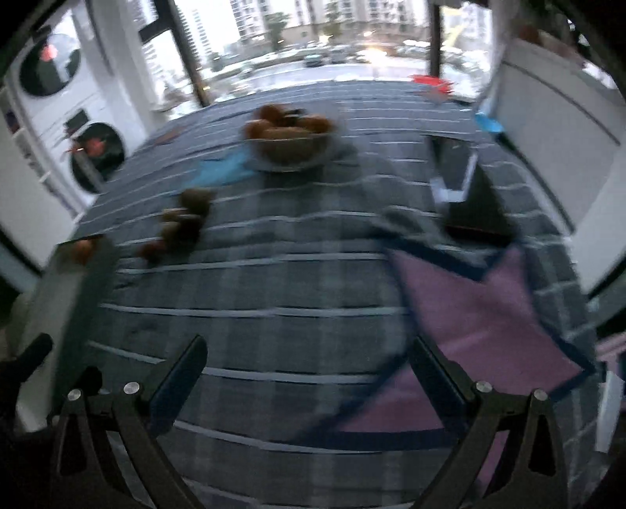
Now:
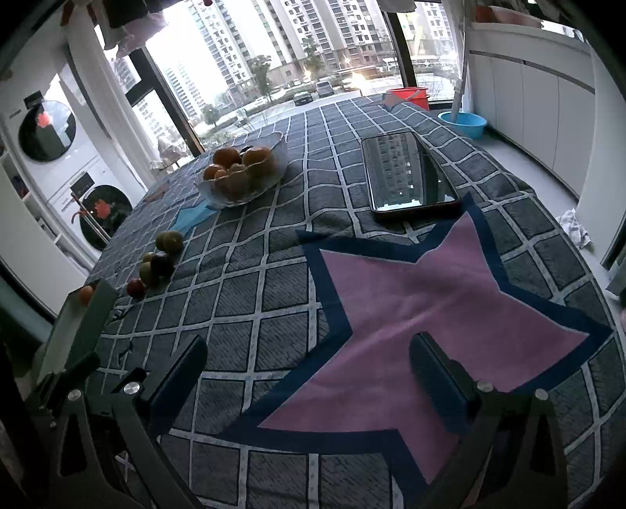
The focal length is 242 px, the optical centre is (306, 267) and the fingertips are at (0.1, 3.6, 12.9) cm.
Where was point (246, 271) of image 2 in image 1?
[312, 257]
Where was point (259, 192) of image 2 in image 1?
[309, 164]
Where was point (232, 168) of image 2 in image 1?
[287, 132]
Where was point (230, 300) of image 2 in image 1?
[295, 289]
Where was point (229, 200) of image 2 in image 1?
[273, 164]
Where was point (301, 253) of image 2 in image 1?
[373, 249]
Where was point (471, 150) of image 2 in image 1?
[519, 180]
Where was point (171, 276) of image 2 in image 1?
[196, 243]
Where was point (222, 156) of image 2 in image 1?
[267, 113]
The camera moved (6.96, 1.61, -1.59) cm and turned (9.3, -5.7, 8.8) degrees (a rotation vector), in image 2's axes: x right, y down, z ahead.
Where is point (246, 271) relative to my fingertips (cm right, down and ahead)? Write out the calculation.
Match in image 1: (312, 257)
Lens distortion: small
Corrected for the turn = (312, 257) rotated by (-9.3, 5.7, -8.8) degrees = (338, 294)
Shift in x = 338 - 246 = 92 px
Pixels from centre = 338 - 306 = 32 px
Depth = (focal length * move right - pixels from centre * move ahead) / shift = (242 * 6.96 - 32 * (-1.59)) / 92 = (1684.32 - (-50.88)) / 92 = 1735.2 / 92 = 18.9 cm
Right of the camera = (x - centre x) * depth / focal length = (246 - 306) * 18.9 / 242 = -4.7 cm
Down from the camera = (y - centre y) * depth / focal length = (271 - 267) * 18.9 / 242 = 0.3 cm
From the fingertips = (right, down, depth) - fingertips = (-4.7, 0.3, 18.9) - (0.1, 3.6, 12.9) = (-4.8, -3.3, 6.0) cm
Would closing now pinch that exact spot? no
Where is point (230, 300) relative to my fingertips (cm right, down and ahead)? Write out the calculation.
Match in image 1: (295, 289)
Lens distortion: small
Corrected for the turn = (295, 289) rotated by (-9.3, 5.7, -8.8) degrees = (326, 329)
Shift in x = 326 - 230 = 96 px
Pixels from centre = 326 - 306 = 20 px
Depth = (focal length * move right - pixels from centre * move ahead) / shift = (242 * 6.96 - 20 * (-1.59)) / 96 = (1684.32 - (-31.8)) / 96 = 1716.12 / 96 = 17.9 cm
Right of the camera ~ -5.8 cm
Down from the camera ~ 2.5 cm
From the fingertips = (right, down, depth) - fingertips = (-5.8, 2.5, 17.9) - (0.1, 3.6, 12.9) = (-5.9, -1.1, 5.0) cm
Would closing now pinch that exact spot? no
